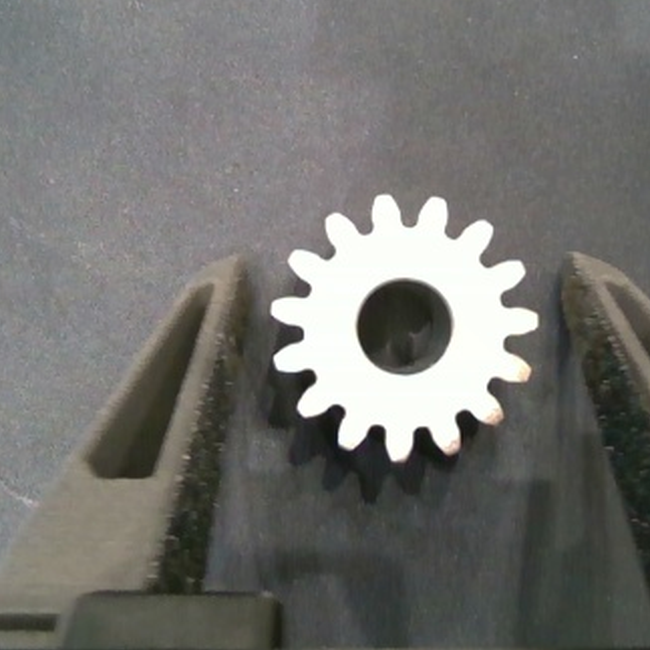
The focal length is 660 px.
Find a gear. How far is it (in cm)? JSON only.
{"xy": [403, 318], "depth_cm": 12.7}
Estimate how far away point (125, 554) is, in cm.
6.8
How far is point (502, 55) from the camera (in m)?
0.13
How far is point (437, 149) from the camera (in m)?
0.13
